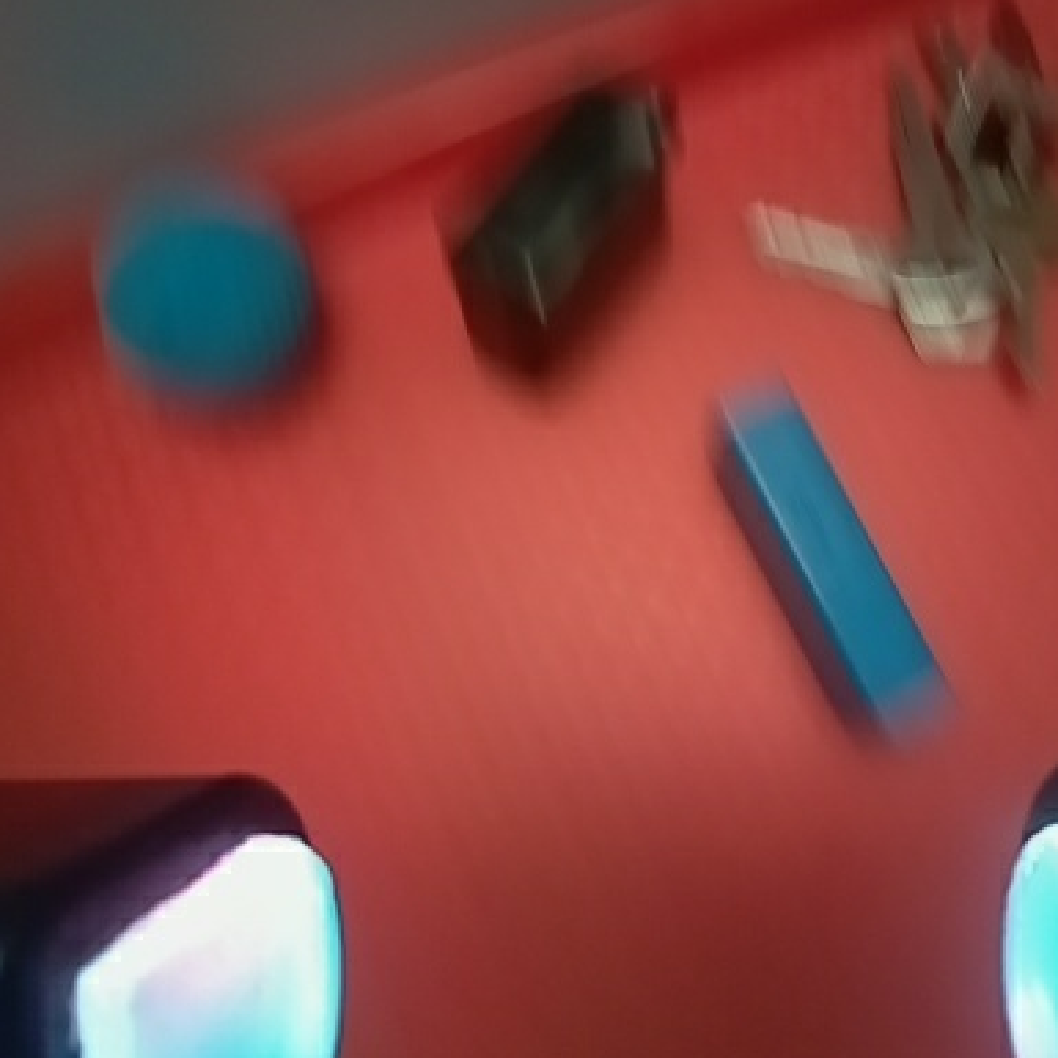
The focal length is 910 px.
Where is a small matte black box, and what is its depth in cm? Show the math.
Location: (556, 226)
Opposite edges: (472, 338), (661, 99)
Span in pixels = √((661 - 472)² + (338 - 99)²) = 305 px
True span ≈ 5.7 cm
Depth = focal length · true span / span in pixels = 910 · 5.7 / 305 = 17.0 cm
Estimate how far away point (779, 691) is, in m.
0.182
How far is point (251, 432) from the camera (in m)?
0.191
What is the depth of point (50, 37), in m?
0.209
